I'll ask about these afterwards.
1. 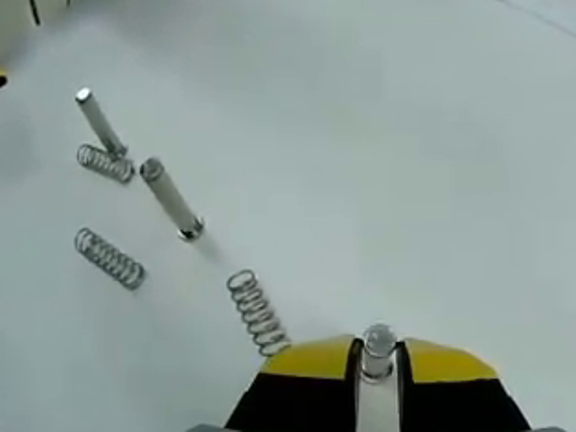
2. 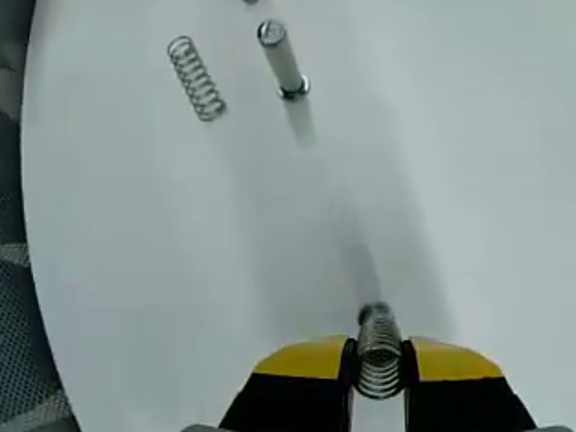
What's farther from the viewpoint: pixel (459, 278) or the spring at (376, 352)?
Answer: Pixel (459, 278).
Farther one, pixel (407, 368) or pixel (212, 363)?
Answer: Pixel (212, 363).
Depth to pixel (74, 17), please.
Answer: About 239 millimetres.
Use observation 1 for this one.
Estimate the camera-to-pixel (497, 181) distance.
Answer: About 211 millimetres.
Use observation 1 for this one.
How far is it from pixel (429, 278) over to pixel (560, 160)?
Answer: About 128 millimetres.
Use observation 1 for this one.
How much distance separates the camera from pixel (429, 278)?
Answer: About 189 millimetres.
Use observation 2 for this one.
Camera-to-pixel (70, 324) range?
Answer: About 213 millimetres.
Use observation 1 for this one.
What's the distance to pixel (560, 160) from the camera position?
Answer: About 210 millimetres.
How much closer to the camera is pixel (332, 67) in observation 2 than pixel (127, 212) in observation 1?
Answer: 43 millimetres.
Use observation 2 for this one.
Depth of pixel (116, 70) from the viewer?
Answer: About 223 millimetres.
